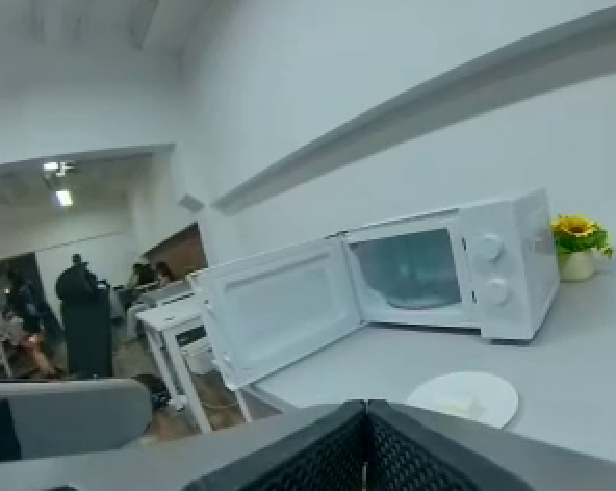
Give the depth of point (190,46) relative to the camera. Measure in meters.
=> 2.70 metres
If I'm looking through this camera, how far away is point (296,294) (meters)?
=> 0.71 metres
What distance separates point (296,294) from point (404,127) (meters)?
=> 1.01 metres
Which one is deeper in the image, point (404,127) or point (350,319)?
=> point (404,127)
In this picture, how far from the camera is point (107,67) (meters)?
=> 2.50 metres
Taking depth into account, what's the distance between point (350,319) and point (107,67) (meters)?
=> 3.18 metres
